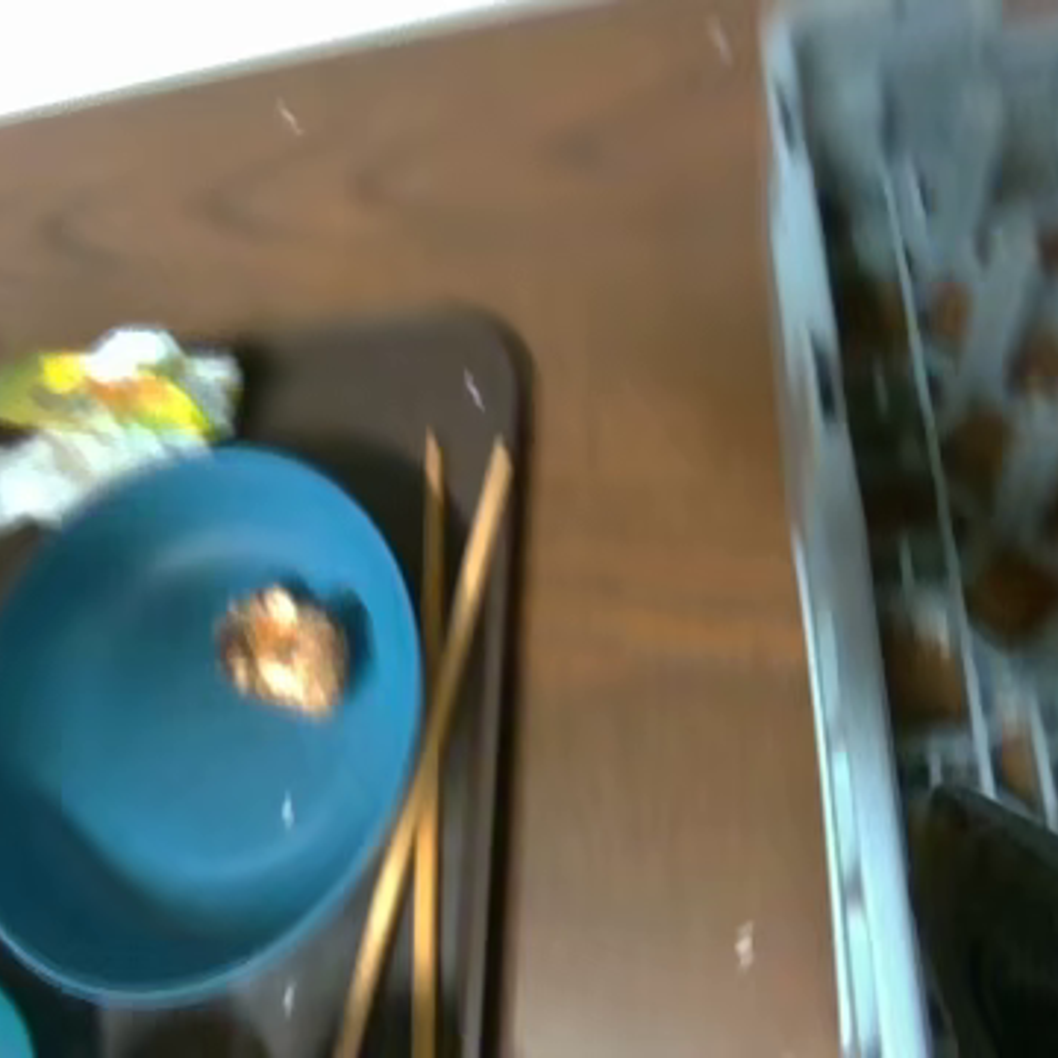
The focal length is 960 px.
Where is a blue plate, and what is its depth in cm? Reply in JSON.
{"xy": [174, 812], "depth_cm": 38.5}
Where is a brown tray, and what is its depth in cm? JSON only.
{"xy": [362, 383], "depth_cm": 43.5}
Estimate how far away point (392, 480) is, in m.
0.410
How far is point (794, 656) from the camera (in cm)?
33.2
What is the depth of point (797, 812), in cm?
31.3
